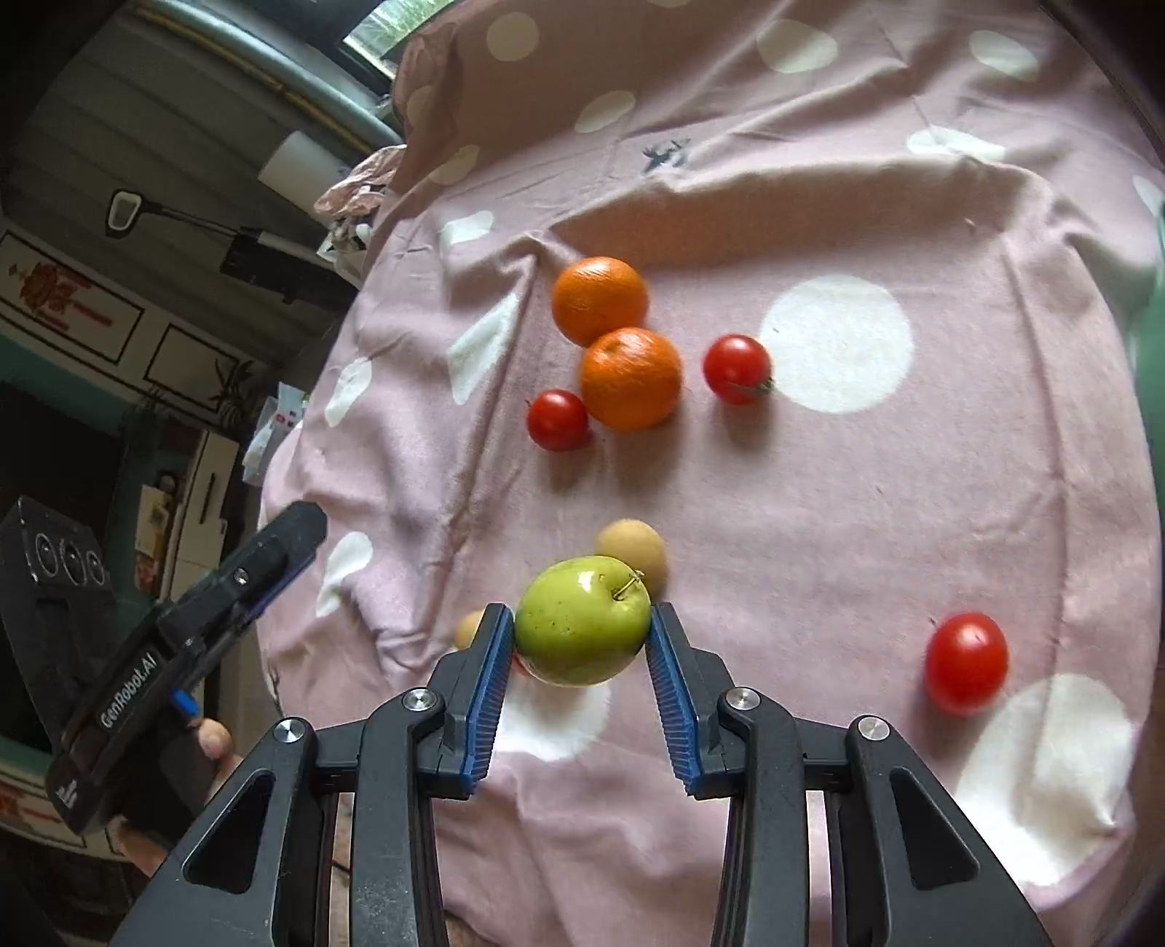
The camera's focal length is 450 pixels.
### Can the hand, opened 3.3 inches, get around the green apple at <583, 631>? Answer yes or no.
Yes

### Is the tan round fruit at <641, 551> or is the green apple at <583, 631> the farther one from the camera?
tan round fruit

